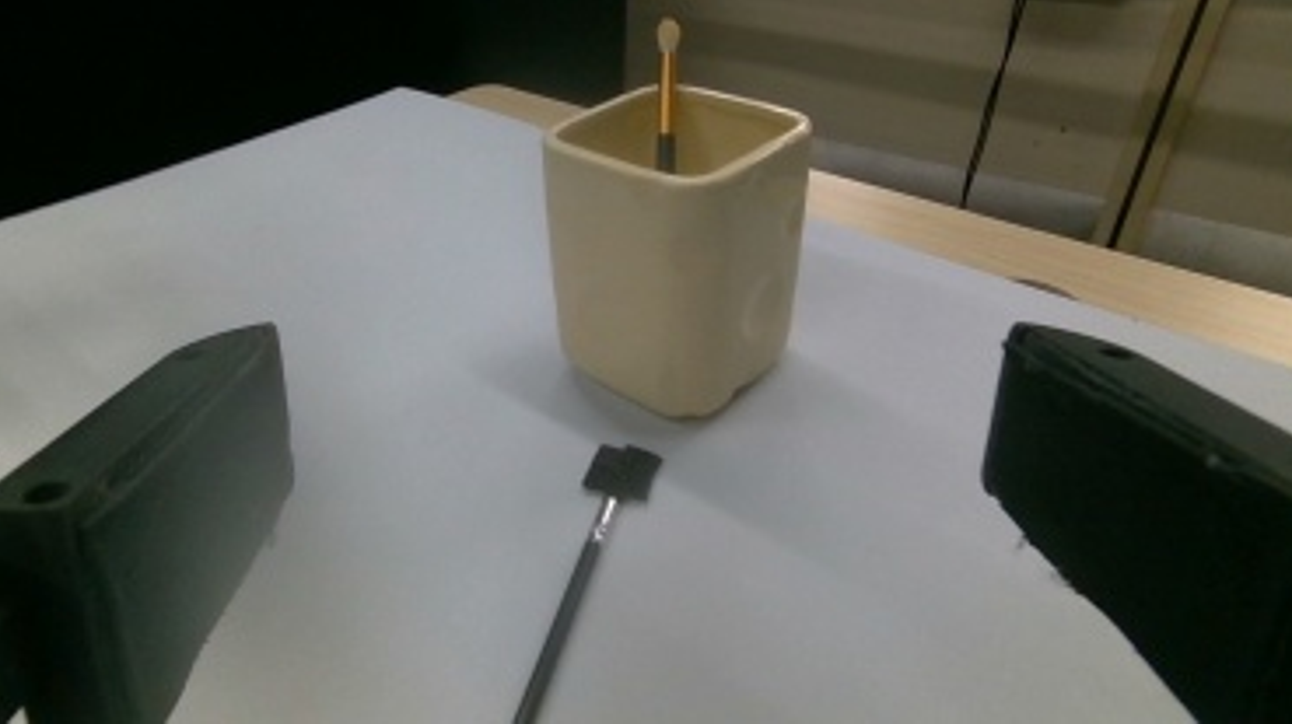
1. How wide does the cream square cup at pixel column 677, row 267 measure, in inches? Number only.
4
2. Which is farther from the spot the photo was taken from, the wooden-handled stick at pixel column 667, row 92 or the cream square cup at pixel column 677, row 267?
wooden-handled stick
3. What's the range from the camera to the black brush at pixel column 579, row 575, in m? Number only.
0.25
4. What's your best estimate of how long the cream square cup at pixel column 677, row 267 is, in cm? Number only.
13
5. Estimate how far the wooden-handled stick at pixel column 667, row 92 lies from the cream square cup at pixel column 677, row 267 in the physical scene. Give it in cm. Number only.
9
